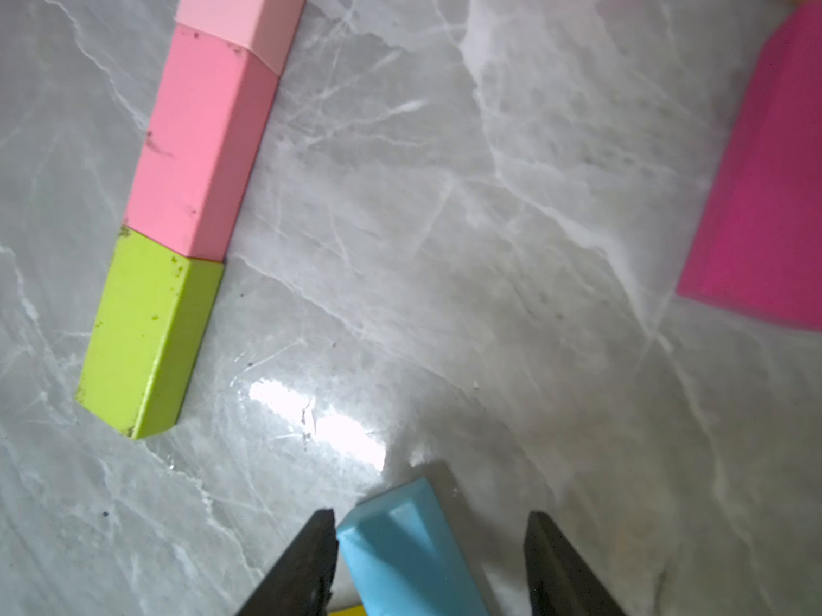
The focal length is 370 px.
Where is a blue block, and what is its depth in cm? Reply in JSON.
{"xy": [418, 590], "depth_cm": 9.9}
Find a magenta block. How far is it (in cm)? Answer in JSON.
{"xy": [215, 96], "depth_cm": 10.8}
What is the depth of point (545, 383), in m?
0.10
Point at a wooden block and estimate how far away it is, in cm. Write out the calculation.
Position in the image: (161, 288)
Endpoints: (116, 428), (171, 251)
Size in the image = √((171 - 116)² + (428 - 251)²) = 185 px
Real size ≈ 6.0 cm
Depth = focal length × real size / size in the image = 370 × 6.0 / 185 = 12.0 cm
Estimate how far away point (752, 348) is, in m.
0.09
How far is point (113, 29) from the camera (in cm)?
13.4
